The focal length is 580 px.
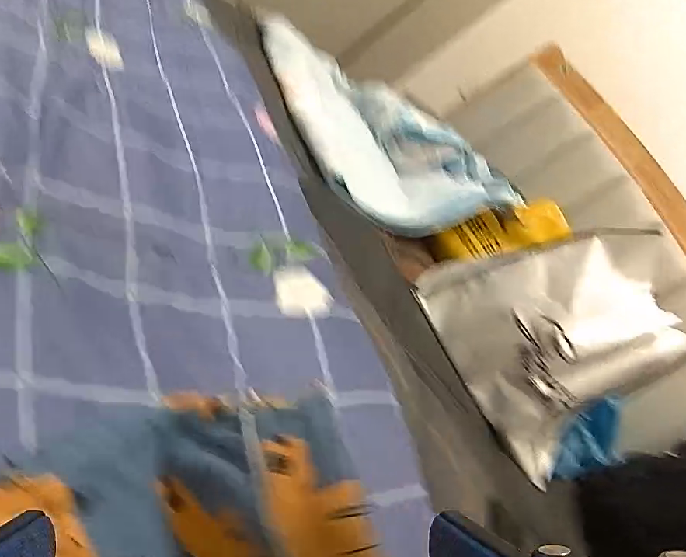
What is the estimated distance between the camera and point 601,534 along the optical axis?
0.903 metres

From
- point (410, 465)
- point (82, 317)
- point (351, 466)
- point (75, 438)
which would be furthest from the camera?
point (410, 465)

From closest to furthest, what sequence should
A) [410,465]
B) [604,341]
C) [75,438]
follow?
[75,438] < [410,465] < [604,341]

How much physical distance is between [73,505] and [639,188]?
1561 millimetres

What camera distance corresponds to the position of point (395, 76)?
7.288 ft

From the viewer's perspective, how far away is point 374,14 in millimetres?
1942

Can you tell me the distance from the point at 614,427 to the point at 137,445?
109.7cm

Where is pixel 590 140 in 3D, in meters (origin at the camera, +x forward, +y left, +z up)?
(1.516, -0.705, 0.407)

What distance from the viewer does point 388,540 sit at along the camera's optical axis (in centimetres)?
33.4

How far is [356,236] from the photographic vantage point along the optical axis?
796mm

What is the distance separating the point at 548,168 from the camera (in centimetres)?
155.6

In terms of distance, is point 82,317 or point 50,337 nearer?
point 50,337

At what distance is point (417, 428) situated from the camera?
586 millimetres

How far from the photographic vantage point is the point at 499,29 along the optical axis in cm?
205.2

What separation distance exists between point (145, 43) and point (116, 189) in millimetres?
257

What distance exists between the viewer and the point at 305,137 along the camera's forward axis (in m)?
0.873

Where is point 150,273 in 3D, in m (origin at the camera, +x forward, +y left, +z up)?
(0.319, 0.108, 0.004)

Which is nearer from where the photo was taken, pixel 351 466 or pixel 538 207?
pixel 351 466

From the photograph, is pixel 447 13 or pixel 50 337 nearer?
pixel 50 337

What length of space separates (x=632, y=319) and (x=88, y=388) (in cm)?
72.3

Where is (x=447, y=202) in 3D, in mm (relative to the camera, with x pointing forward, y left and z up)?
(1009, -183, 135)

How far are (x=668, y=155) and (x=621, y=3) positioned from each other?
644 mm

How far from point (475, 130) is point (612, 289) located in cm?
105.7
